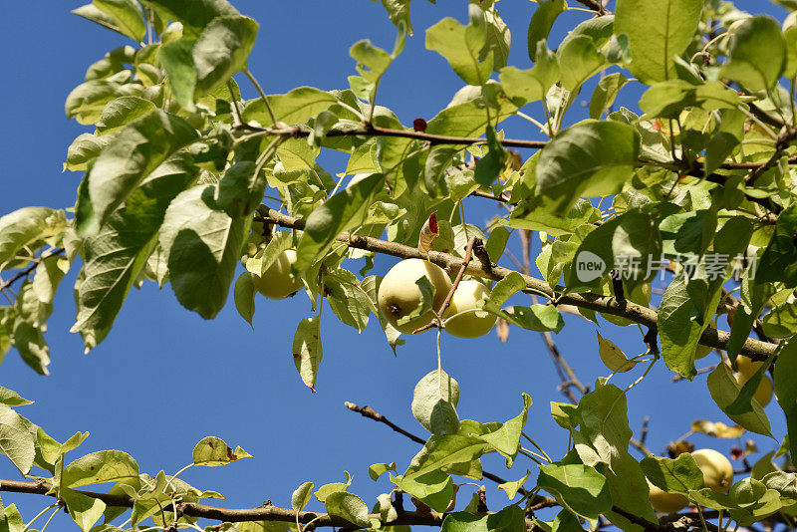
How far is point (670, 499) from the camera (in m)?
2.428
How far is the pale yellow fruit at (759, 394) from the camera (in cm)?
242.9
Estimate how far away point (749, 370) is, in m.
2.338
